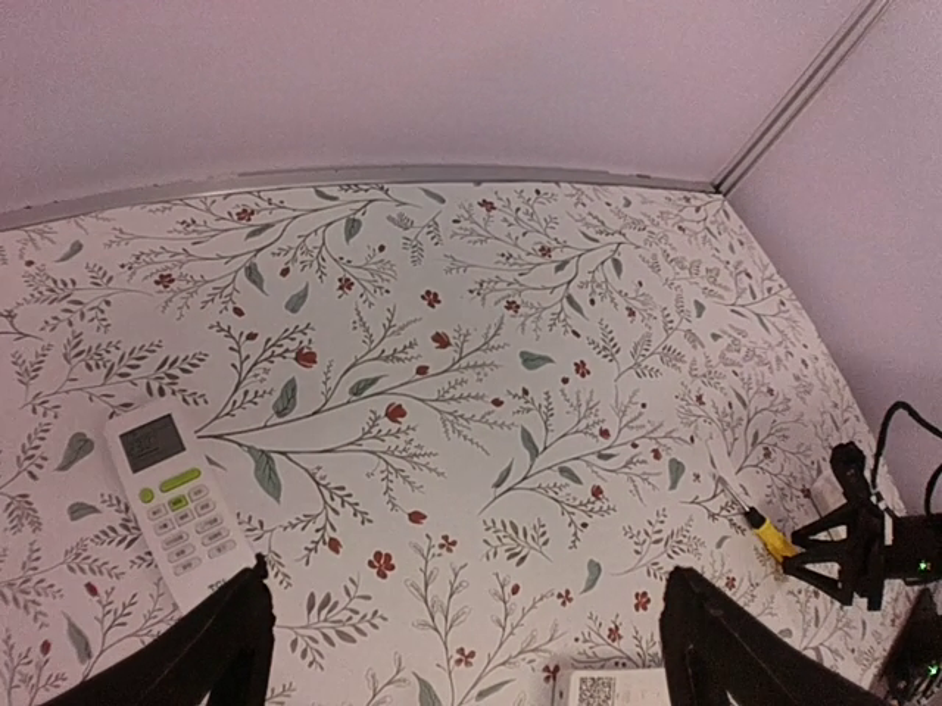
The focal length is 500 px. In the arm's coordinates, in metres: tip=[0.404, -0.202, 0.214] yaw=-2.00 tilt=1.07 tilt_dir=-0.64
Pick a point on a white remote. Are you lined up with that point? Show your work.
White remote: at (197, 544)
Going straight down, the gripper lands at: (339, 620)
Offset right in the image ≈ -0.087 m
Offset up in the image ≈ 0.031 m
Image right, in the arm's axes = (cos(yaw), sin(yaw)) = (cos(-2.00), sin(-2.00)) = (-0.416, -0.909)
Image up, in the arm's axes = (-sin(yaw), cos(yaw)) = (0.909, -0.416)
Move = offset right * image right + offset up * image up = -0.087 * (-0.416, -0.909) + 0.031 * (0.909, -0.416) = (0.064, 0.066) m
New position = tip + move = (0.404, -0.202) + (0.064, 0.066) = (0.468, -0.136) m
Distance to move = sqrt(0.064^2 + 0.066^2) = 0.092 m
Lined up (within 0.02 m)? 0.092 >= 0.02, so no
